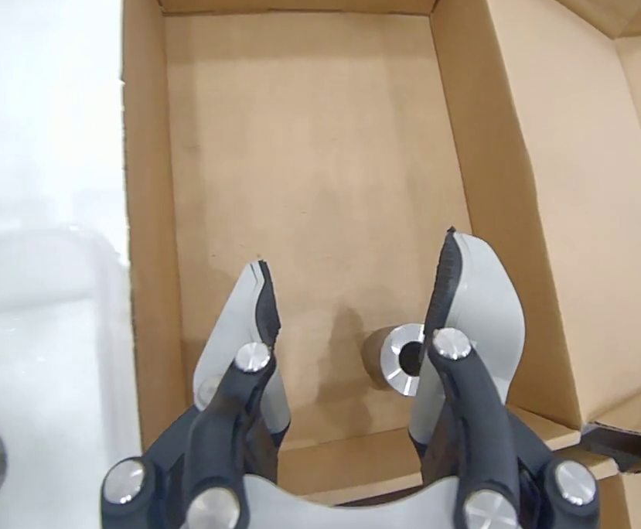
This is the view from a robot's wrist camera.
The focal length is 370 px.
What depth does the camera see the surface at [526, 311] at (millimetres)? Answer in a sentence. From the lens, the surface at [526, 311] is about 208 mm away.
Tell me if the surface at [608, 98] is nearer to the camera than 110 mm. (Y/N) N.
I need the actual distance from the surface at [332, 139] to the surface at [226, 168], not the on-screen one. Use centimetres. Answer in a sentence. From the surface at [332, 139] to the surface at [226, 168] it is 7.5 cm.
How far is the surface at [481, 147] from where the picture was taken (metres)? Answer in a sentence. In camera coordinates, the surface at [481, 147] has a depth of 0.238 m.
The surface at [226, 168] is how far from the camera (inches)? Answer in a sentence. The distance from the camera to the surface at [226, 168] is 10.0 in.
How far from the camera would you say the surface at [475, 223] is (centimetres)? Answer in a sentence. The surface at [475, 223] sits 25.2 cm from the camera.
